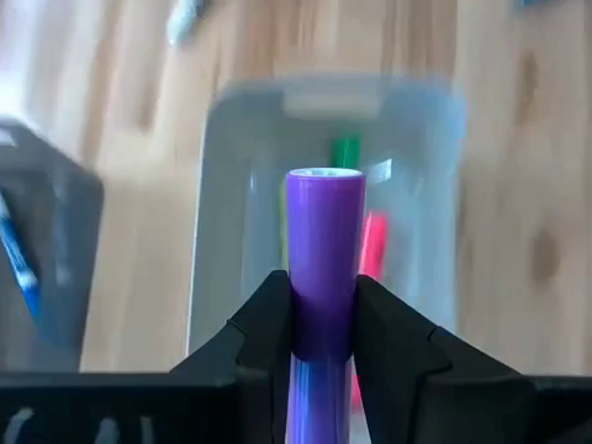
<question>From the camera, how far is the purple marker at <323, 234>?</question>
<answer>3.2 inches from the camera.</answer>
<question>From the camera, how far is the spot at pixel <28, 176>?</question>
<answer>12.3 inches from the camera.</answer>
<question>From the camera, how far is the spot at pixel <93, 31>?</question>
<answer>13.0 inches from the camera.</answer>
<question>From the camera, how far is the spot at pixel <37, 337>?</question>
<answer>10.5 inches from the camera.</answer>
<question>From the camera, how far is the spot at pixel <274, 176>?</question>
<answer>11.4 inches from the camera.</answer>
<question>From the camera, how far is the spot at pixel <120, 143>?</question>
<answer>12.3 inches from the camera.</answer>
